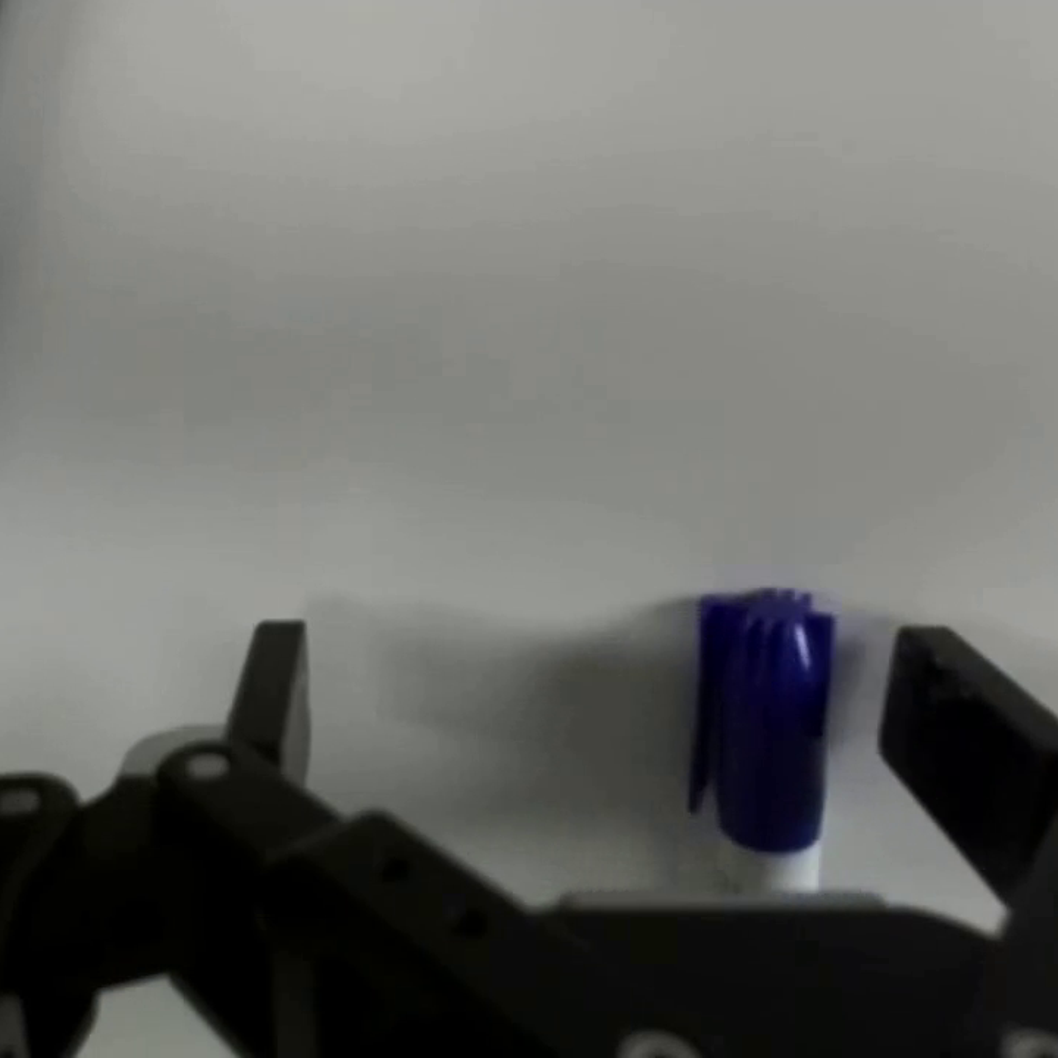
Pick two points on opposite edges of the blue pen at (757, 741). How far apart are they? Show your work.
Actual span ≈ 1.9 cm
Edges: (697, 738), (824, 745)
Apparent span = sqrt((824 - 697)^2 + (745 - 738)^2) = 127 px
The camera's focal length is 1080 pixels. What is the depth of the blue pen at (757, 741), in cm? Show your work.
Depth = focal length * actual span / apparent span = 1080 * 1.9 / 127 = 16.2 cm
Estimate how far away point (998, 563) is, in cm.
15.9
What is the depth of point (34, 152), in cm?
15.6
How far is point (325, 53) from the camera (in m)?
0.146
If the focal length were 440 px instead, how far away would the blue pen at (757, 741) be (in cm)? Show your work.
Depth = focal length * actual span / apparent span = 440 * 1.9 / 127 = 6.6 cm
